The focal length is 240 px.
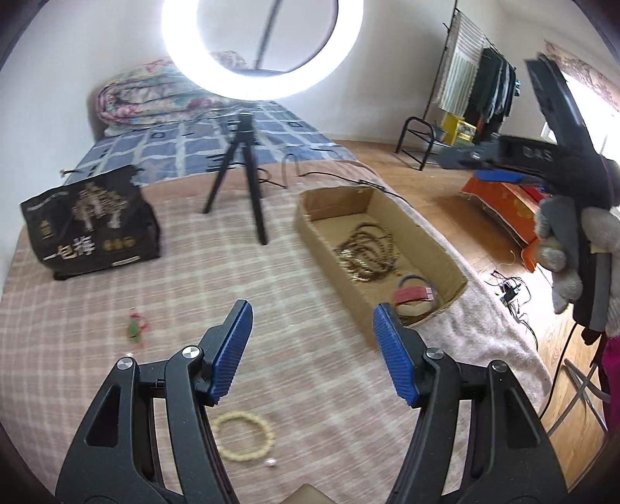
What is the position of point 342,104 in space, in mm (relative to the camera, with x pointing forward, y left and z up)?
(1641, -252, 1102)

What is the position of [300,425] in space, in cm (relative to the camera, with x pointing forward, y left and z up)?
(19.2, 1.0, -18.4)

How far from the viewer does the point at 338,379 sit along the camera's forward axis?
235 millimetres

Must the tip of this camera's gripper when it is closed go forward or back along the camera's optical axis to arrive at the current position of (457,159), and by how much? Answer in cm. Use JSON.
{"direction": "forward", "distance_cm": 1.9}

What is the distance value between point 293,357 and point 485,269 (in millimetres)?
1144

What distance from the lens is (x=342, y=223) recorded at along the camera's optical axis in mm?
435

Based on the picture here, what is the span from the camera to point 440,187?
1.562 metres

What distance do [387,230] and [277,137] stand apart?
0.575m

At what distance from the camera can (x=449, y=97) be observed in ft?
4.753

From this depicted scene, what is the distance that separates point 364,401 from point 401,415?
1.96 inches

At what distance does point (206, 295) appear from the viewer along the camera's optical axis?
0.940ft

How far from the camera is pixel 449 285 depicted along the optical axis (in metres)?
0.322

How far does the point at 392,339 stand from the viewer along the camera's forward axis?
86 millimetres

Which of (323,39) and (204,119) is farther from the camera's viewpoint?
(204,119)

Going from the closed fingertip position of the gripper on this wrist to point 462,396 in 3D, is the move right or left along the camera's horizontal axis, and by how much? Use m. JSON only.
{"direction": "right", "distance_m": 0.050}

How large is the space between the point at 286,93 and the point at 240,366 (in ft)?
1.144

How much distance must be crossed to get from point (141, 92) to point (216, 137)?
1.508ft

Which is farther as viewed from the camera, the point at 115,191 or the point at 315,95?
the point at 315,95

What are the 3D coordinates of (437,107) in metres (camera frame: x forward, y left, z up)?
(1.730, -1.177, 1.266)

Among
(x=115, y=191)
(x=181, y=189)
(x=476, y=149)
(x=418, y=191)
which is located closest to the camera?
(x=476, y=149)

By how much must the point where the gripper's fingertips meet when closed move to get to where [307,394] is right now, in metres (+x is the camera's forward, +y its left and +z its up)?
(0.088, 0.003, -0.125)

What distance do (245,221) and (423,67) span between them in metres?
2.263

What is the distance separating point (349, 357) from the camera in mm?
257

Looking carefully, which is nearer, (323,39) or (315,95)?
(323,39)

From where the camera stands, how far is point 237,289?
0.994 feet

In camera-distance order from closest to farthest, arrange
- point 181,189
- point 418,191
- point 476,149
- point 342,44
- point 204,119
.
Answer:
point 476,149
point 342,44
point 181,189
point 204,119
point 418,191

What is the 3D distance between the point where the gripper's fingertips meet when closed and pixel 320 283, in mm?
204
